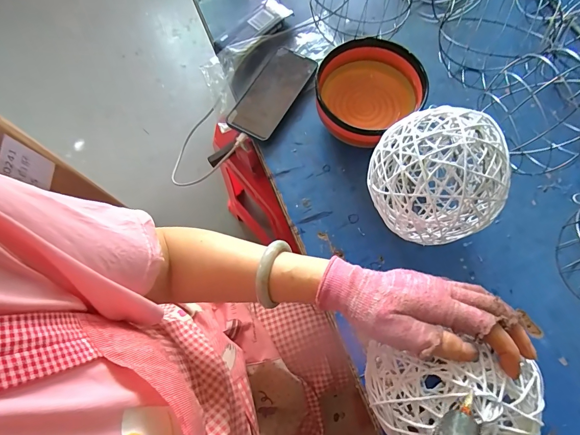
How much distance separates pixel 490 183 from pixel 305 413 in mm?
444

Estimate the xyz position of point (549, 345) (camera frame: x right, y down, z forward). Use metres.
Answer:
(0.320, 0.159, 0.402)

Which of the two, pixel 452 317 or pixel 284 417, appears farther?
pixel 284 417

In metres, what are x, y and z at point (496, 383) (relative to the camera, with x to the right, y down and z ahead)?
(0.162, 0.130, 0.255)

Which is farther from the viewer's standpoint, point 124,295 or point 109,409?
point 124,295

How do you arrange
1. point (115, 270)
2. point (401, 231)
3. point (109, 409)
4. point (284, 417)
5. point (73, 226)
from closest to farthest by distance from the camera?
point (109, 409) → point (73, 226) → point (115, 270) → point (401, 231) → point (284, 417)

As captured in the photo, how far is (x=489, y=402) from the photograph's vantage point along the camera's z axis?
0.819 ft

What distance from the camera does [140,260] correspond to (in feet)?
1.033

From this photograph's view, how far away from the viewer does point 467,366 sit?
26.1 centimetres

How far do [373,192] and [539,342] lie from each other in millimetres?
278

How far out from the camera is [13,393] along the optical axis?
0.585 feet

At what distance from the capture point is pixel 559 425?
0.370 meters

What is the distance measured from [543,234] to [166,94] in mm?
1516

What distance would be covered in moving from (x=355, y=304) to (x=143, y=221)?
0.757ft

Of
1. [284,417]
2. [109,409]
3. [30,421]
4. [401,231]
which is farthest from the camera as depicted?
[284,417]

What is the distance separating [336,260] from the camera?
0.329 metres

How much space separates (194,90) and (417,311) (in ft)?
4.533

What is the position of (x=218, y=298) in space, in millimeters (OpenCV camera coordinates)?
(-79, 91, 377)

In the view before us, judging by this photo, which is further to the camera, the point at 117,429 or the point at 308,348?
the point at 308,348

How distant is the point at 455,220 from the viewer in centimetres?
34.9

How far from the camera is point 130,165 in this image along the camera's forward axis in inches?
59.10

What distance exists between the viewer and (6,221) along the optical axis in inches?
7.72

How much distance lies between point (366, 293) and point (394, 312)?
1.19 inches
